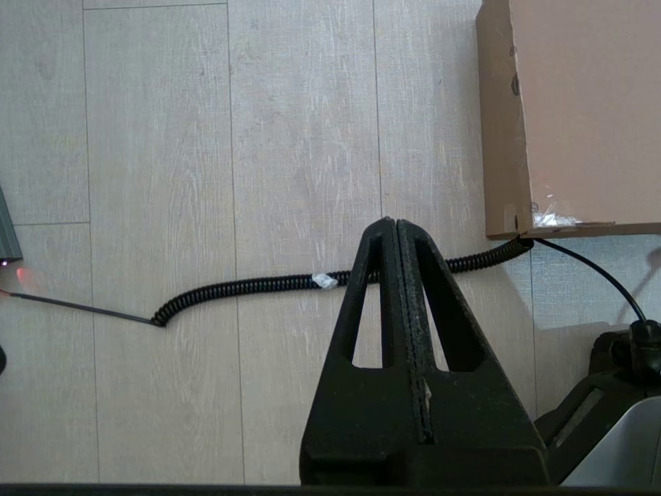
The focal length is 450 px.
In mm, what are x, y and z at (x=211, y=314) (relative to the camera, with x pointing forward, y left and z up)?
(653, 172, -95)

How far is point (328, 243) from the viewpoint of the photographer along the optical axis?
64.5 centimetres

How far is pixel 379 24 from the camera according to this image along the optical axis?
0.64m

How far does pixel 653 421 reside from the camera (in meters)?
0.37

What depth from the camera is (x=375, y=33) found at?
0.64 meters

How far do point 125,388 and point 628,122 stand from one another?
730mm

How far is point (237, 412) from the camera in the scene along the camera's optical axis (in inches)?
25.57

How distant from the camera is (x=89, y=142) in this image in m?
0.66

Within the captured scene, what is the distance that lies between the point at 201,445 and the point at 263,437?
0.295ft

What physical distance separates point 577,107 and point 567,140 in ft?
0.14

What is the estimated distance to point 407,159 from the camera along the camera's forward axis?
639mm

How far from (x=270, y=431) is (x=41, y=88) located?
58.2 cm

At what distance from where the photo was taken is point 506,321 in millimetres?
626

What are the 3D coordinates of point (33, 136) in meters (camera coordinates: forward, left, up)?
(0.665, 0.422, 0.157)

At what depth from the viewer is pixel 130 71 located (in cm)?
65.6

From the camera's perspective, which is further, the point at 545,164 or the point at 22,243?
the point at 22,243

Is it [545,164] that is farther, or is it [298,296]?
[298,296]

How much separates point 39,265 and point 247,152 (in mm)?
340

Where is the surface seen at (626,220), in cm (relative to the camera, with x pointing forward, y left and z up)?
(46.0, -30.8, 2.8)

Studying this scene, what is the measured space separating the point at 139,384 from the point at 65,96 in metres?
0.42
